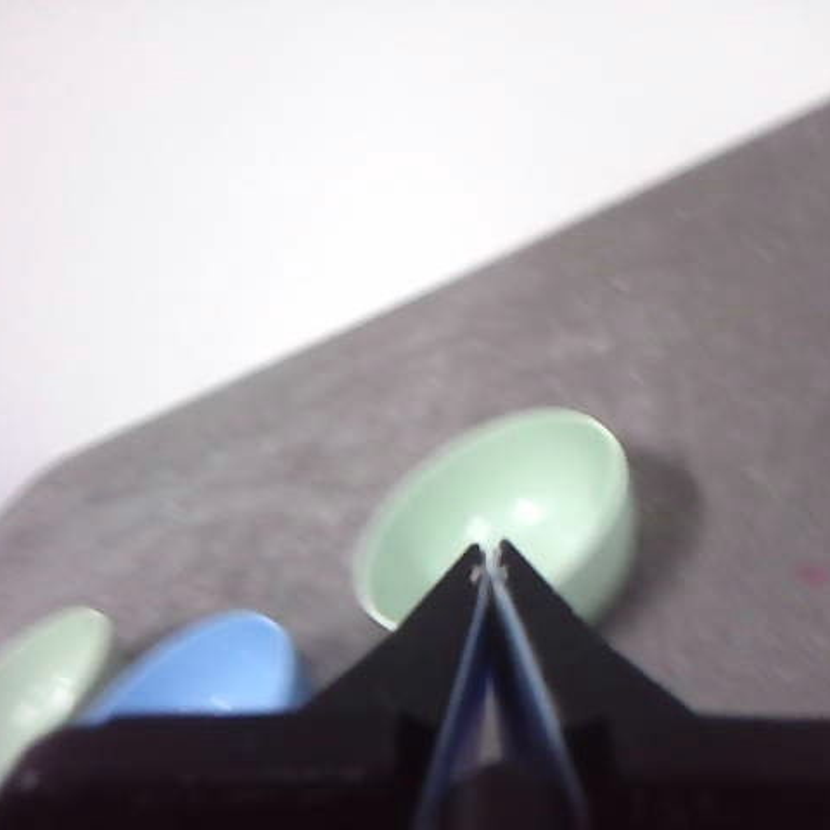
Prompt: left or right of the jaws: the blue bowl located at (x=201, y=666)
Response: left

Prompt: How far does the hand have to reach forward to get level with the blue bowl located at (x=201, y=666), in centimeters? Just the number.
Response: 21.3

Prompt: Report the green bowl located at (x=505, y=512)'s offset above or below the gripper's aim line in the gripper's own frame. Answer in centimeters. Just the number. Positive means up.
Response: -12.9

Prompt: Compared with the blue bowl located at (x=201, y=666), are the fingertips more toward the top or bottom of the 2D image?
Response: top

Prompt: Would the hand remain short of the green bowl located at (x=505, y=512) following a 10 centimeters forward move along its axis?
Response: yes

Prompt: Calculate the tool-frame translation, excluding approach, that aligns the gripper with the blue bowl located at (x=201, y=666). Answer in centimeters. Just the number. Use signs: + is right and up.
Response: -14.8, -19.5

